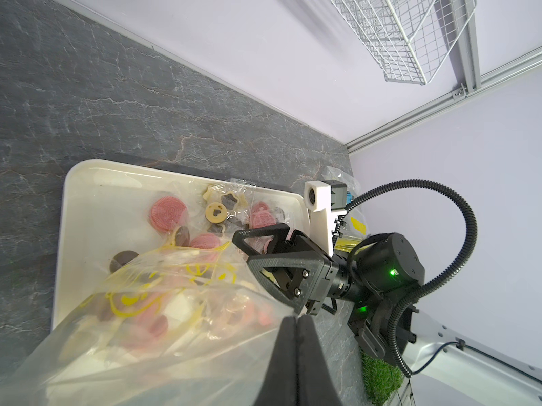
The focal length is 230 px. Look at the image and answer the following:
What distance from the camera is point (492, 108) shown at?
582 millimetres

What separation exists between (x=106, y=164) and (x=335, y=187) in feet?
0.83

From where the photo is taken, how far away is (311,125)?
0.67 meters

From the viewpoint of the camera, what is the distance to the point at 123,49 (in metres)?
0.34

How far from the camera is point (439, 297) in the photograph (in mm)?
654

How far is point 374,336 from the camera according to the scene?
262mm

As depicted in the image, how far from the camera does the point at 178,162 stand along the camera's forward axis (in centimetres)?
35.3

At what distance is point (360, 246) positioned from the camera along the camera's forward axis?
0.875 feet

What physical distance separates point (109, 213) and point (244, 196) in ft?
0.58

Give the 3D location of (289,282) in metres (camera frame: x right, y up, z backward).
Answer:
(0.020, -0.073, -0.222)

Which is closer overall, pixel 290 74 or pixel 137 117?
pixel 137 117

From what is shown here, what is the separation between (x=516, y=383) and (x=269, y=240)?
295 mm

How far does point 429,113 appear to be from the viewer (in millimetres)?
672

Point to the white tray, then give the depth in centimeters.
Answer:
(105, 197), 26.9 centimeters

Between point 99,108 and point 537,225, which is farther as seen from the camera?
point 537,225

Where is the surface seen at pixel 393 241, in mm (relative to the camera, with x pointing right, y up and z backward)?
(134, -39, -237)

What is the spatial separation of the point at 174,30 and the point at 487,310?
3.089ft

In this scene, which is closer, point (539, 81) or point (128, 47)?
point (128, 47)
